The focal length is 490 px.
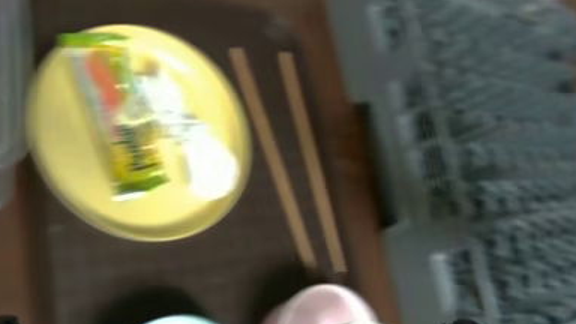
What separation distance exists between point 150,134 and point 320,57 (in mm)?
254

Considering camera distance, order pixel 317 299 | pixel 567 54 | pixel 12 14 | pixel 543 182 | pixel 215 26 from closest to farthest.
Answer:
pixel 12 14, pixel 317 299, pixel 215 26, pixel 543 182, pixel 567 54

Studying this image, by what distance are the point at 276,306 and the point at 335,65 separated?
0.988 feet

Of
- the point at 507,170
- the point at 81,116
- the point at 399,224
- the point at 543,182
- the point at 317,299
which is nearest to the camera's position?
the point at 81,116

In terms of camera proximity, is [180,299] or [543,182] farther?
[543,182]

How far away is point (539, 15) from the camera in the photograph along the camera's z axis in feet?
2.613

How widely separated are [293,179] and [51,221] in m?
0.236

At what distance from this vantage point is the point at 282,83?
52.3 centimetres

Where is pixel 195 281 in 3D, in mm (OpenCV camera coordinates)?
(-76, 98, 392)

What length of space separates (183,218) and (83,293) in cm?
10.0

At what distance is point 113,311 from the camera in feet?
1.123

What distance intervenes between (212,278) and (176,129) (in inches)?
5.03

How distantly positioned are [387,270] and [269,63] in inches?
10.08

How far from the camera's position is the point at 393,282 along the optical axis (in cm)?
53.6

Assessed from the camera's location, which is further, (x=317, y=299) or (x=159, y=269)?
(x=317, y=299)

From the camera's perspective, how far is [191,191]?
411 mm

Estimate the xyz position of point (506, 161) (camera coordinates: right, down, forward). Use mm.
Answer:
(285, 0, 678)

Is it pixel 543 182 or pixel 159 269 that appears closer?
pixel 159 269

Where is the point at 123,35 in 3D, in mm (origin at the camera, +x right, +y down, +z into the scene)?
(-139, -107, 399)

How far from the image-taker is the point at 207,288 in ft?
1.302

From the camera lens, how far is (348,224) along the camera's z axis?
52.6 centimetres

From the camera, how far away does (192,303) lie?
384 mm

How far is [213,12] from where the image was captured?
1.598 ft
